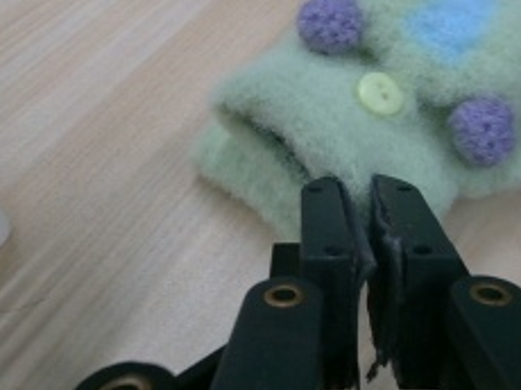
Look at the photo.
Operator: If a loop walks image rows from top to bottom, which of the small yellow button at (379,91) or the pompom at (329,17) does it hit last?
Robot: The small yellow button.
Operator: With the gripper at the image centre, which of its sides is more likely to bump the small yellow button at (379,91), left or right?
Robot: Right.
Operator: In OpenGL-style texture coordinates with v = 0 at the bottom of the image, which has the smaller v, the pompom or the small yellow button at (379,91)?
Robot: The small yellow button.
